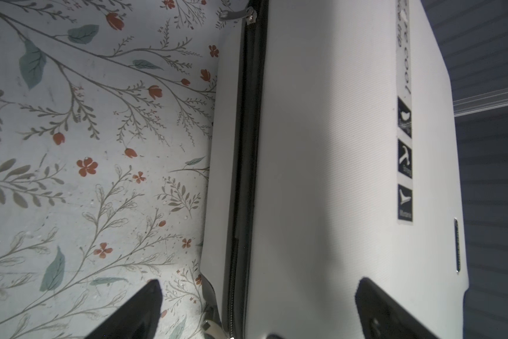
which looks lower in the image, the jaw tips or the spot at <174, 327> The spot at <174, 327>
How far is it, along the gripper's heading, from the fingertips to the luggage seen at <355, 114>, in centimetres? 5.0 centimetres
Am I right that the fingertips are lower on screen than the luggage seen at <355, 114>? Yes
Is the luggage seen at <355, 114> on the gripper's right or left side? Right
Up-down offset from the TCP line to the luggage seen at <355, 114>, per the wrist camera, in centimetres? 6.7 centimetres up
